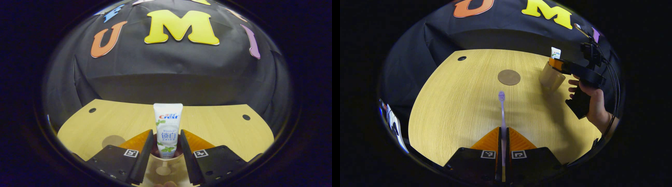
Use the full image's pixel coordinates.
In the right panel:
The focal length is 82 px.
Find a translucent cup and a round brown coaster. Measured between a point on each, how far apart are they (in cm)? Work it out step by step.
Translucent cup: pixel (550, 77), depth: about 26.1 cm
Round brown coaster: pixel (509, 77), depth: about 30.6 cm
Difference in the image plane: about 15.0 cm
Depth difference = 30.6 - 26.1 = 4.5 cm
Distance = sqrt(difference in the image plane^2 + depth difference^2) = sqrt(15.0^2 + 4.5^2) = 15.7 cm
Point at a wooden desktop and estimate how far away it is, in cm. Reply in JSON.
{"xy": [448, 103], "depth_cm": 21.2}
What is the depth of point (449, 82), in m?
0.263
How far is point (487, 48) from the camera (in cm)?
44.8
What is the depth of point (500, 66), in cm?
34.3
